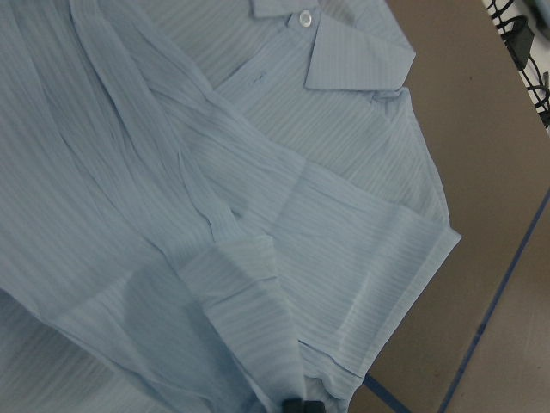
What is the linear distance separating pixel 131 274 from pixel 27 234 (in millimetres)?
49

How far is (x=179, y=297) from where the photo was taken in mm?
198

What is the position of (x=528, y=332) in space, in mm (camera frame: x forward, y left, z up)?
(464, -296, -144)

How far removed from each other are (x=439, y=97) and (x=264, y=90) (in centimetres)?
19.5

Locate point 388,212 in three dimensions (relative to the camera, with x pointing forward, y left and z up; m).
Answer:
(0.325, -0.092, -0.003)

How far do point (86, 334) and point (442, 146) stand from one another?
1.088 feet

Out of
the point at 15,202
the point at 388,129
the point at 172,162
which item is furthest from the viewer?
the point at 388,129

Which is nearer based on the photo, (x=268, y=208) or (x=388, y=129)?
(x=268, y=208)

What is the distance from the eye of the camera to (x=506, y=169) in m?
0.445

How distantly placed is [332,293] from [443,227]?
13.6 centimetres

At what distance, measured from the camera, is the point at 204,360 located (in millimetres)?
185

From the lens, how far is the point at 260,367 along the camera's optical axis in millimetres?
165

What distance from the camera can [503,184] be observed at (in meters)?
0.441

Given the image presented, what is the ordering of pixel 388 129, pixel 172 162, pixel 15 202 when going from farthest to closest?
pixel 388 129
pixel 172 162
pixel 15 202

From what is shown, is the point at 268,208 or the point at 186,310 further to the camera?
the point at 268,208

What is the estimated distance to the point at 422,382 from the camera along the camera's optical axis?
0.355m

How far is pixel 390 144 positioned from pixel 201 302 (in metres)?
0.219

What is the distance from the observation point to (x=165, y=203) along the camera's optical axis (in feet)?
0.709

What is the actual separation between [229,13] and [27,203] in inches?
6.50

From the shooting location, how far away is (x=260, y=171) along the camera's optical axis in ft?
0.853

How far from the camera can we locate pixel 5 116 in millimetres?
183

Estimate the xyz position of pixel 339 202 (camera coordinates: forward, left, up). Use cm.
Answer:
(29.7, -4.7, 0.5)

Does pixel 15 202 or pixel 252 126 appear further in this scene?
pixel 252 126
